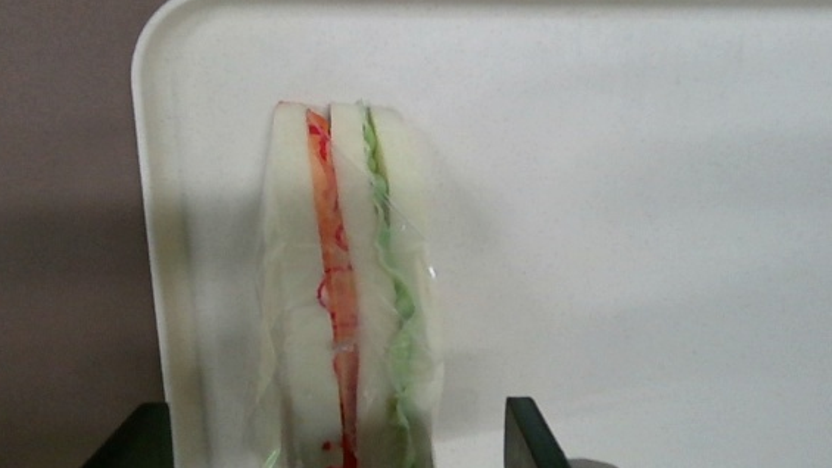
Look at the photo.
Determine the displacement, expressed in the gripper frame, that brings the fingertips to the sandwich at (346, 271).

left: 8 millimeters / up: 33 millimeters / forward: 21 millimeters

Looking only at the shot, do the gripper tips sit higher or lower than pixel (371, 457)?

higher

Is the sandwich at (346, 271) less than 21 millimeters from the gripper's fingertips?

no

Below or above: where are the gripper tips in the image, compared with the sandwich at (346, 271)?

below

